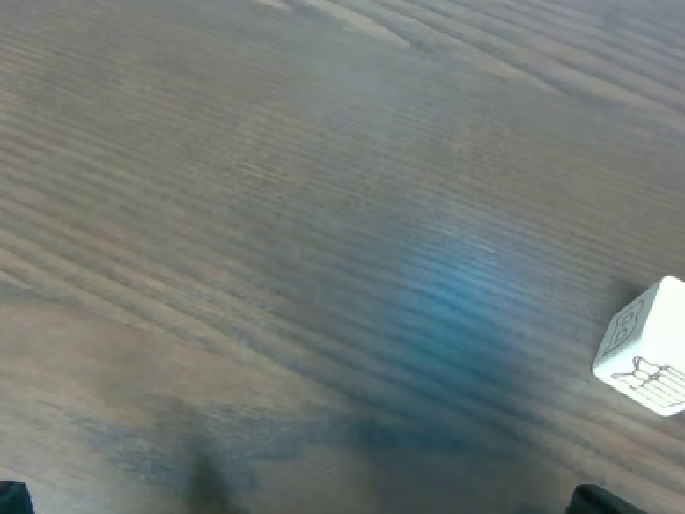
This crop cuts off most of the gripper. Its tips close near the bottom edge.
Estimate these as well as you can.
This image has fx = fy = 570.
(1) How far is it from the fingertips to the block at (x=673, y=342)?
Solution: 14.8 centimetres.
